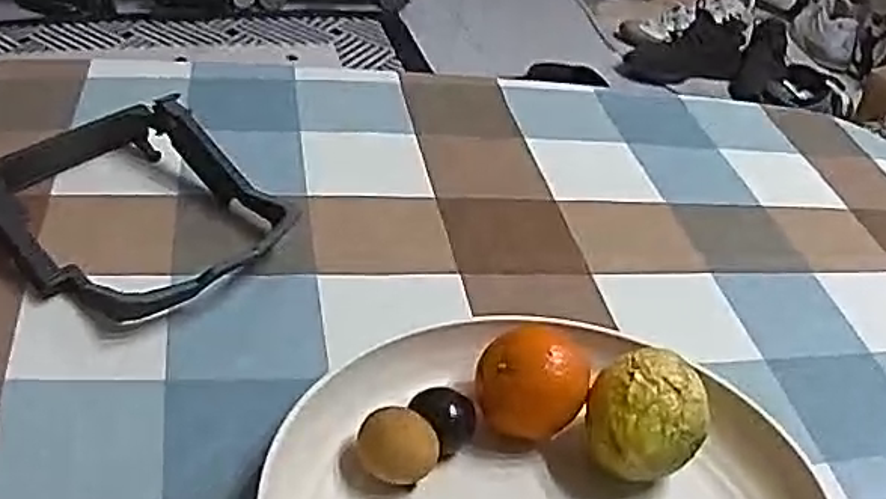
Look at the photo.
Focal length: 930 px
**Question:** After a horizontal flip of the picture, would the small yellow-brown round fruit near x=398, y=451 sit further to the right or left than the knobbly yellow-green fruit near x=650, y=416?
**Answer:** right

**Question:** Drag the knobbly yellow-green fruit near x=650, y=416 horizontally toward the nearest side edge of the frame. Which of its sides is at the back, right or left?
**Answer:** left

